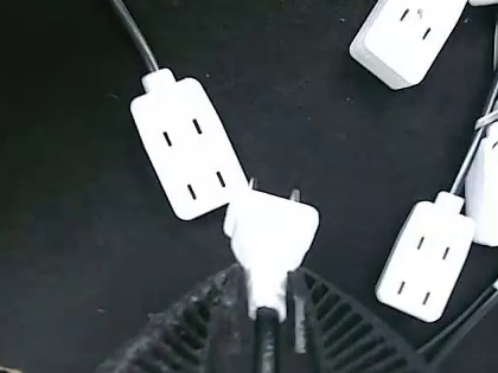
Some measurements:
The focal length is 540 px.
Operator: If pixel rows were numbered from the bottom of the photo upward, which of the white outlet socket at 187,158 or the white two-prong plug at 270,231 would sit on a higher-numbered row?
[A] the white outlet socket
[B] the white two-prong plug
Robot: A
Operator: Which way, leftward or rightward in the camera's view, must the white outlet socket at 187,158 be slid to knock into the white two-prong plug at 270,231?
[A] leftward
[B] rightward
Robot: B
Operator: Sweeping your gaze from the left side of the picture, which of the white outlet socket at 187,158 or the white two-prong plug at 270,231 would you notice later?
[A] the white outlet socket
[B] the white two-prong plug
Robot: B
